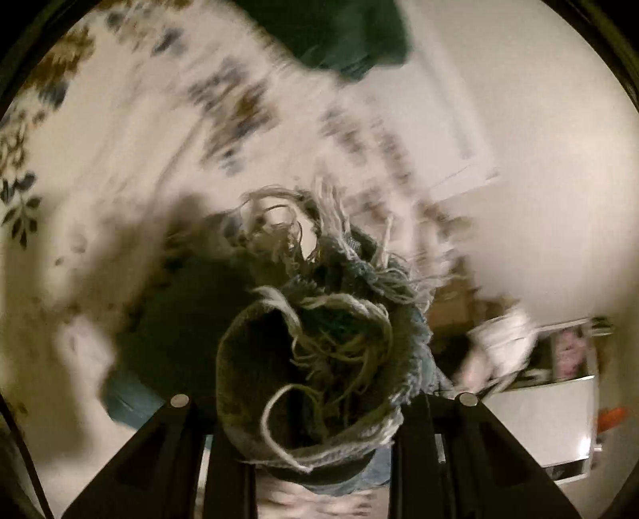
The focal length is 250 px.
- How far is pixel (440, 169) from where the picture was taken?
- It's 1242 mm away.
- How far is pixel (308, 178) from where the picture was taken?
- It's 520 mm away.
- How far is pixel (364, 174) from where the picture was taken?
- It's 741 mm away.
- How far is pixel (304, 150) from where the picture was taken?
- It's 525 mm away.
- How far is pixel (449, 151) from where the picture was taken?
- It's 1144 mm away.
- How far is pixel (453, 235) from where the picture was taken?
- It's 1563 mm away.
